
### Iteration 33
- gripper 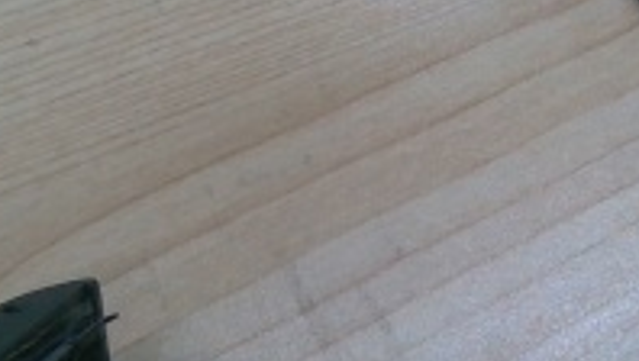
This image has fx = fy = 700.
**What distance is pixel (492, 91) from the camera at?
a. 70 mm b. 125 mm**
b


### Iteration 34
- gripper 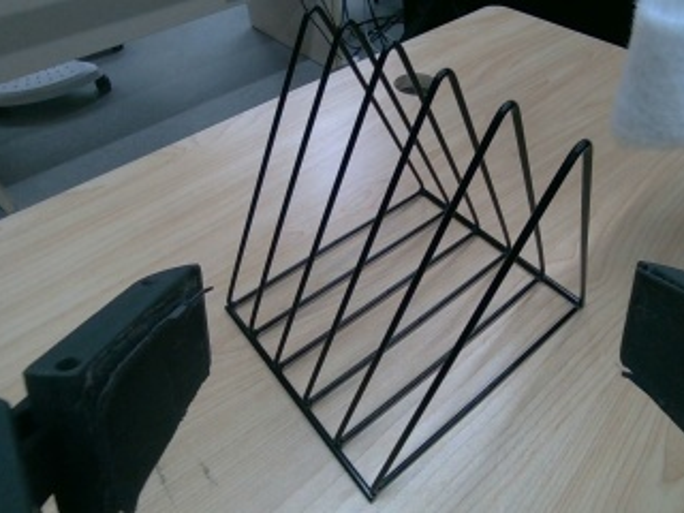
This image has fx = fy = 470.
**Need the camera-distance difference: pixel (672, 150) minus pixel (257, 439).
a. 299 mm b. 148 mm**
b

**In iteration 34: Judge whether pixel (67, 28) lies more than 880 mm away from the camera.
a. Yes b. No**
a

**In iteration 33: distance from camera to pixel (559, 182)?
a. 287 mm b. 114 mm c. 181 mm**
b

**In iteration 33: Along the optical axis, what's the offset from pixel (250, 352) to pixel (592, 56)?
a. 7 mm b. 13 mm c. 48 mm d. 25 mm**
d

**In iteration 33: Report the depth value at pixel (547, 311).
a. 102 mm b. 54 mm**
a

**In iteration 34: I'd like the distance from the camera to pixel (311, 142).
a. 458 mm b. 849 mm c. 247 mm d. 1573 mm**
a

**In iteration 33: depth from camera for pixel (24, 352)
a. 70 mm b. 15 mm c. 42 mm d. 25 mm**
a

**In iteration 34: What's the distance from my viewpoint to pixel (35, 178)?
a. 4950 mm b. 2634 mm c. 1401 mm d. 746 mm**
c

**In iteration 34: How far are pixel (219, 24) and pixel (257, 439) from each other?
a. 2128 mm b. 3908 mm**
a

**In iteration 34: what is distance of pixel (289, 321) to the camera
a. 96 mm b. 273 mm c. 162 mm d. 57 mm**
b

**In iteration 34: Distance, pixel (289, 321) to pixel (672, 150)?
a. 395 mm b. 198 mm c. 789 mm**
a

